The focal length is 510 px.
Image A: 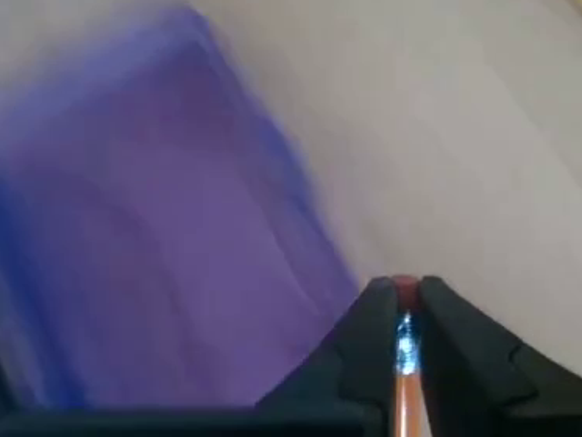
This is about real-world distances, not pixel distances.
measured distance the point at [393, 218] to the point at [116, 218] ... 14 cm
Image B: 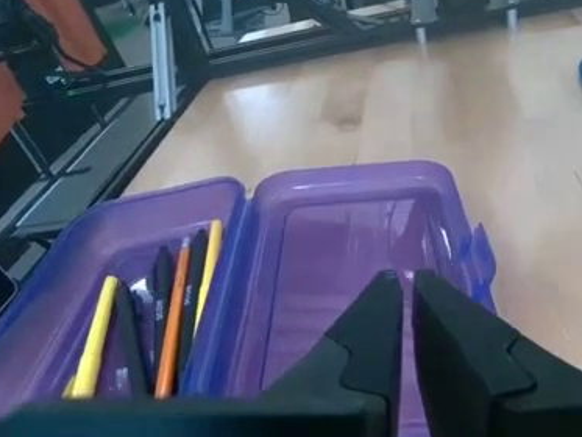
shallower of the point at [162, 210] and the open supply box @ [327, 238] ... the open supply box @ [327, 238]
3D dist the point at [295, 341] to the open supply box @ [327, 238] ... 9 cm
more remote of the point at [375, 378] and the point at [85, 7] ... the point at [85, 7]
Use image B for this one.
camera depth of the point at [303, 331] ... 28 cm
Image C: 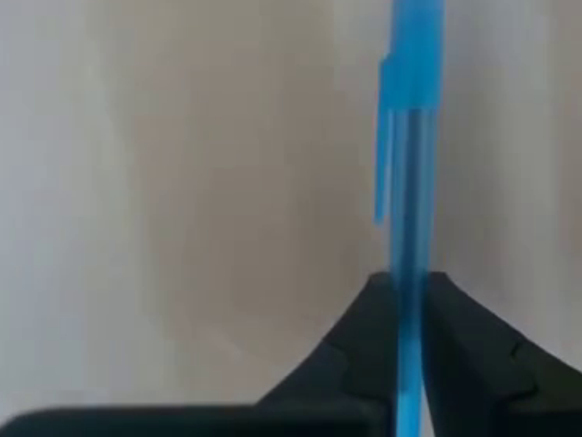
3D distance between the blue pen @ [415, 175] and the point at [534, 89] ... 3 cm
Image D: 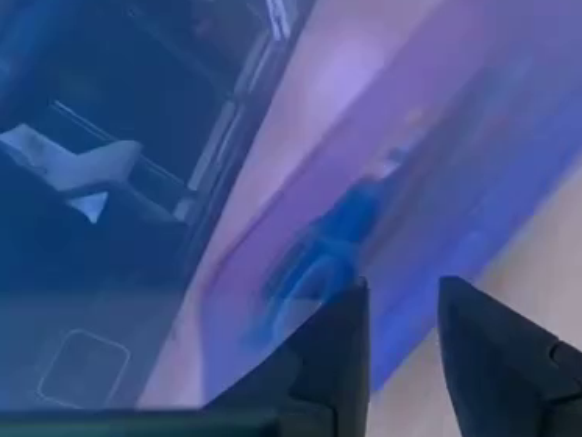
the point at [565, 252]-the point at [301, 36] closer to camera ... the point at [565, 252]
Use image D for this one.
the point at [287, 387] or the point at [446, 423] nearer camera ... the point at [287, 387]
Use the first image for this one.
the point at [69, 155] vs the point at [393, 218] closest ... the point at [393, 218]
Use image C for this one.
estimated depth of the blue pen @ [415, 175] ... 11 cm
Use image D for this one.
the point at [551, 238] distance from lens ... 19 cm
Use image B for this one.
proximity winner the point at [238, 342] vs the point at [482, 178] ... the point at [238, 342]
